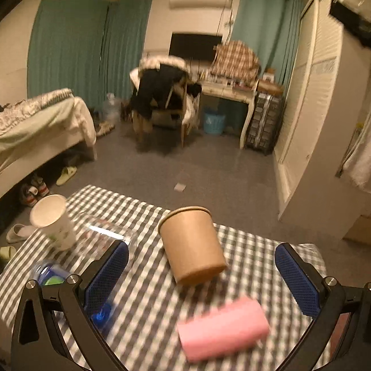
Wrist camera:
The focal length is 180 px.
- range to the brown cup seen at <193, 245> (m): 0.207
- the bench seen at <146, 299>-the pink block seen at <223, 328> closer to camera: pink block
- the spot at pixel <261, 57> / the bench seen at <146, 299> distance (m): 2.526
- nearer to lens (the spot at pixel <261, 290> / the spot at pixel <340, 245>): spot at pixel <261, 290>
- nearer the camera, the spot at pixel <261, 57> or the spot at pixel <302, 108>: spot at pixel <302, 108>
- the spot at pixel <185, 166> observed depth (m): 1.555
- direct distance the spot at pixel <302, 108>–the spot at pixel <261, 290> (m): 1.559
